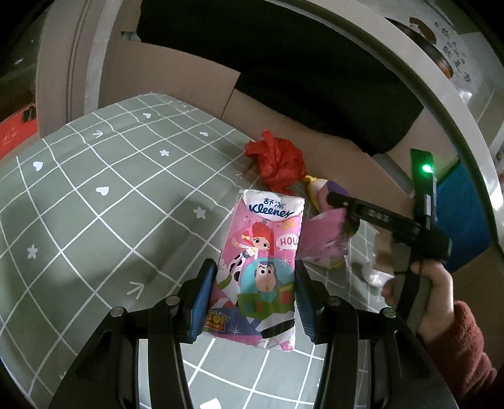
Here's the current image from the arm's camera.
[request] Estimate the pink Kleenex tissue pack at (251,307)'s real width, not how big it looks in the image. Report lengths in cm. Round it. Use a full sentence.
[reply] In reality, the pink Kleenex tissue pack at (251,307) is 4 cm wide.
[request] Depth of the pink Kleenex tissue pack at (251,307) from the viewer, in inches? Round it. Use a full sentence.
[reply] The range from the camera to the pink Kleenex tissue pack at (251,307) is 4 in.
